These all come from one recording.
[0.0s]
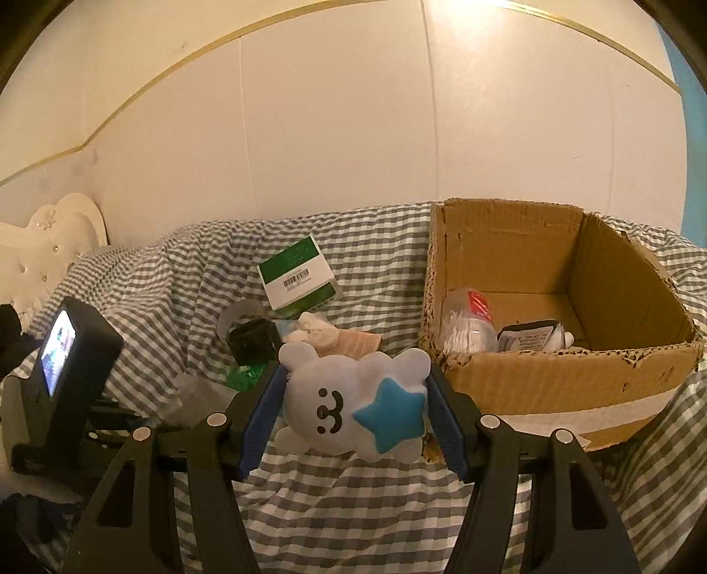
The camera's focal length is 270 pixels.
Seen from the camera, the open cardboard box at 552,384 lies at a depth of 10.7 centimeters.
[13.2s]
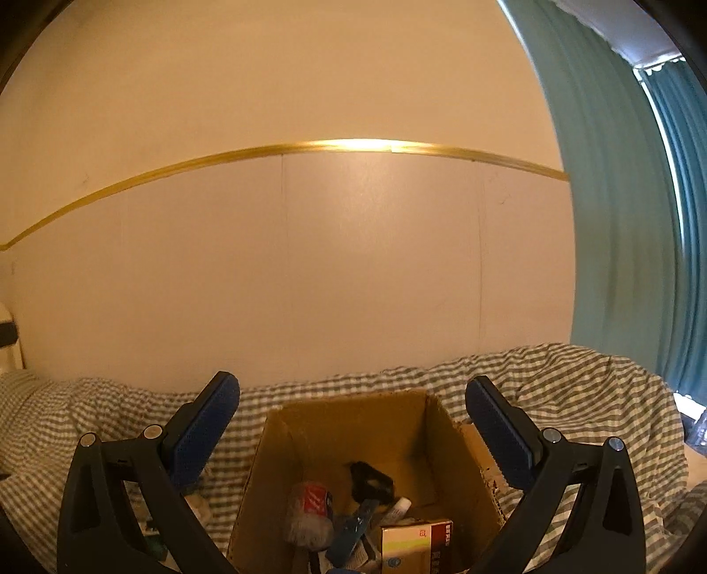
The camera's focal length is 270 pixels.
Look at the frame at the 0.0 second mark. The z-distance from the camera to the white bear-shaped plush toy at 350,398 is 10.1 centimeters.
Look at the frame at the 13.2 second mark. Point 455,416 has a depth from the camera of 37.1 centimeters.
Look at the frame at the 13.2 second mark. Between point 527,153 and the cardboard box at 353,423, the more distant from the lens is point 527,153.
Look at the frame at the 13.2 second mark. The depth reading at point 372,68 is 40.2 centimeters.
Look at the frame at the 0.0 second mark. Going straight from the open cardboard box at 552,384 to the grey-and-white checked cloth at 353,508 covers 15.4 centimeters.
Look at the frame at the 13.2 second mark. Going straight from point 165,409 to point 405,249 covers 53.2 centimeters.
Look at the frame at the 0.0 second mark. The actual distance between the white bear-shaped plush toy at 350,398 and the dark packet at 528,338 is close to 19.1 centimeters.
